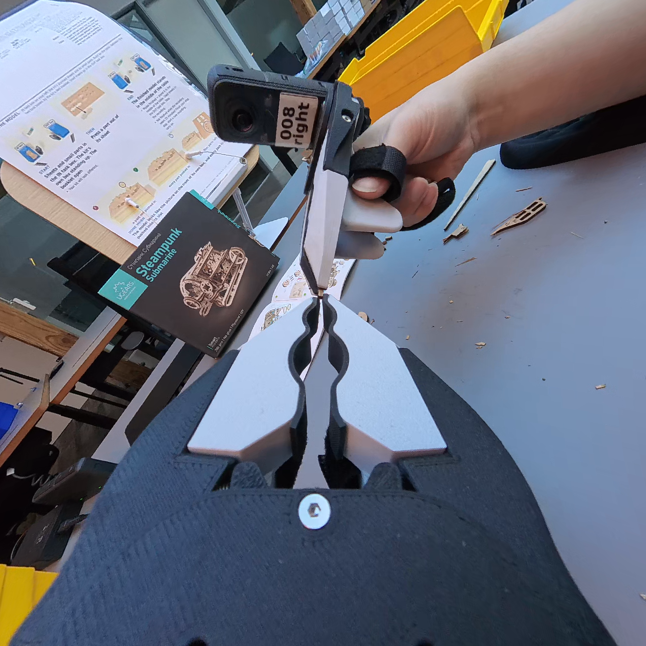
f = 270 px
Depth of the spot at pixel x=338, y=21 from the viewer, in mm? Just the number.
2398

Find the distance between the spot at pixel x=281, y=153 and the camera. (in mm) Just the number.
2444

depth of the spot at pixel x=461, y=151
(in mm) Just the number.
206

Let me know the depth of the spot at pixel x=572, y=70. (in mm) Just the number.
186

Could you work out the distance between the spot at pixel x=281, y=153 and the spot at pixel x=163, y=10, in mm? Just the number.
3285

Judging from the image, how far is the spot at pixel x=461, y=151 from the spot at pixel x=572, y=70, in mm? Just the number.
82

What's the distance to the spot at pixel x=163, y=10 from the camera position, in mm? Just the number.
3554

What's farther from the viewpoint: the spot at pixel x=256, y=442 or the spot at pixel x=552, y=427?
spot at pixel x=552, y=427

